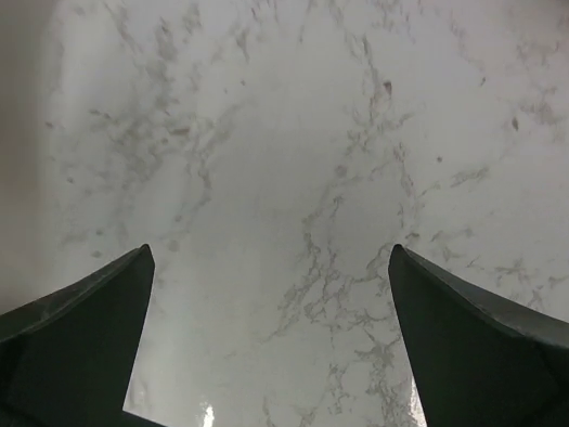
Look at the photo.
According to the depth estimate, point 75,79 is 0.55 metres from the camera.
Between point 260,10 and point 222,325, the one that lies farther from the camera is point 260,10.
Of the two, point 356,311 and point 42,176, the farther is point 42,176.
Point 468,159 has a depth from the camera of 0.41 metres.
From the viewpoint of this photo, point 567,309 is 0.36 metres away.
